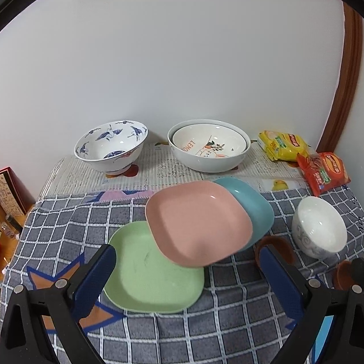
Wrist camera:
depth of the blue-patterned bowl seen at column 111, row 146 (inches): 18
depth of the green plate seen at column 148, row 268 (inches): 10
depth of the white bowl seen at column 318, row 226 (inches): 10
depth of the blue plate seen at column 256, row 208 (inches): 12
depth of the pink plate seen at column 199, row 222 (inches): 10
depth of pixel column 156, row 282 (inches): 9
